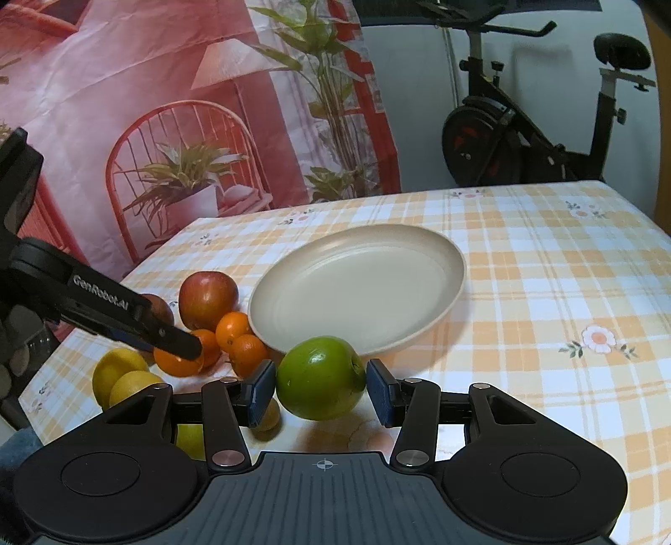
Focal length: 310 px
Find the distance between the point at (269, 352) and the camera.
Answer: About 9 inches.
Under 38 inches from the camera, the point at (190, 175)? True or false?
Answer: True.
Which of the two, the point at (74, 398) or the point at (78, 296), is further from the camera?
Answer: The point at (74, 398).
